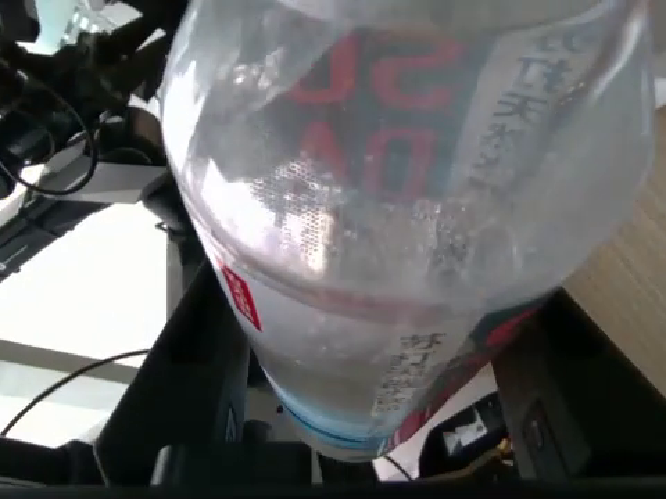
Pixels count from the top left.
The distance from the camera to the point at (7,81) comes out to 404 mm.
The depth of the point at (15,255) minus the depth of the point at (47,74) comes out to 76 mm.
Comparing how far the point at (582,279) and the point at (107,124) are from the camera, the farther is the point at (107,124).
